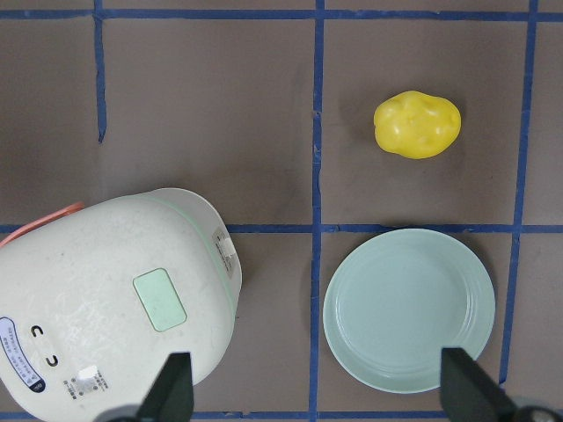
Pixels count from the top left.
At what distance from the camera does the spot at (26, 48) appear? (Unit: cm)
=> about 45.3 centimeters
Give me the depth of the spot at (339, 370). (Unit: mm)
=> about 512 millimeters
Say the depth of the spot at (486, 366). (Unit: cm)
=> about 51.4 centimeters
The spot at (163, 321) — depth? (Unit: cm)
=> about 30.2 centimeters
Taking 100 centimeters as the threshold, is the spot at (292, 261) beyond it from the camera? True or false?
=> false
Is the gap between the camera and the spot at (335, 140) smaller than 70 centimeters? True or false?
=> true
